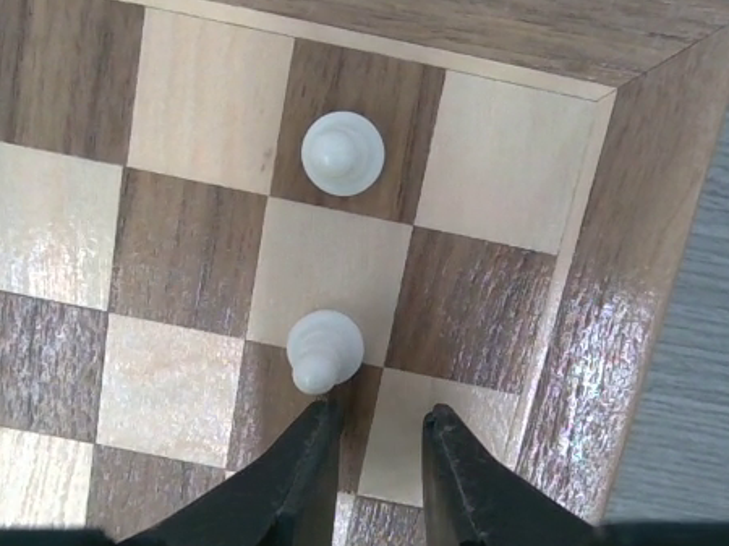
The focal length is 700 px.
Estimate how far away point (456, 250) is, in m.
0.14
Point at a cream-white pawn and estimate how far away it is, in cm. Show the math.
Position in the image: (324, 349)
Opposite edges: (315, 311), (335, 385)
Size in the image = √((335 − 315)² + (385 − 311)²) = 77 px
Actual size ≈ 1.6 cm
Depth = focal length × actual size / size in the image = 700 × 1.6 / 77 = 14.5 cm
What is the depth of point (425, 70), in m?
0.14
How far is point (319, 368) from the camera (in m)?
0.14
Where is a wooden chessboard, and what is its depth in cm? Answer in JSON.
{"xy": [23, 266], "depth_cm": 14.6}
